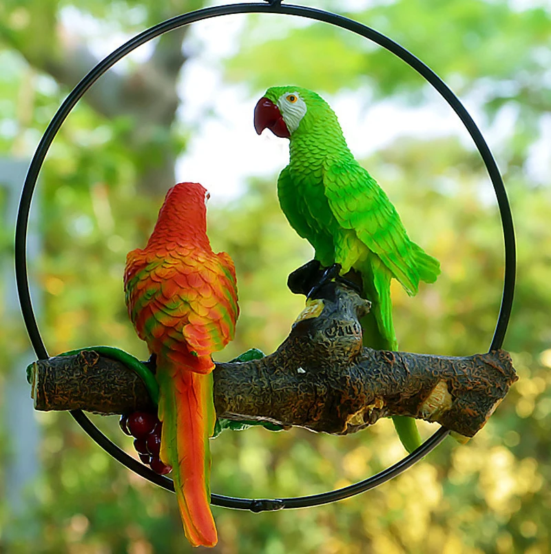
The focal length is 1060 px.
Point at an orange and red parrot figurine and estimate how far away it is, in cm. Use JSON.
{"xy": [184, 340], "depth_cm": 46.0}
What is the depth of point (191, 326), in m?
0.46
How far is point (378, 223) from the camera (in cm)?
51.9
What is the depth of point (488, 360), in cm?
51.7
